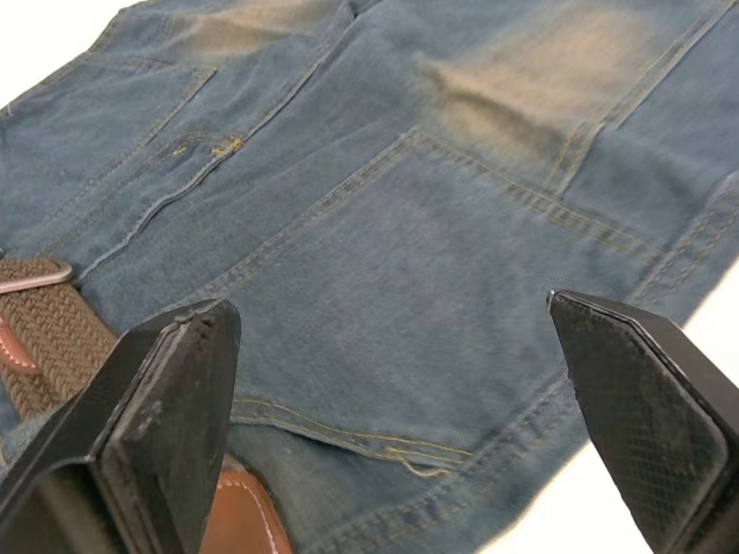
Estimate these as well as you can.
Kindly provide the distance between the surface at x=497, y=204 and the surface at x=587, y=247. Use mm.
46mm.
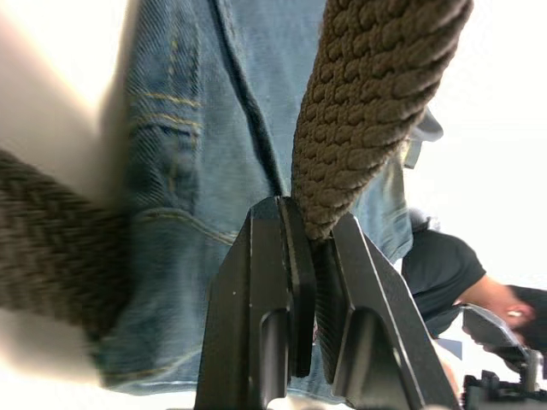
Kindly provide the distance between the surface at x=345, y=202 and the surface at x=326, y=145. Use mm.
12mm.
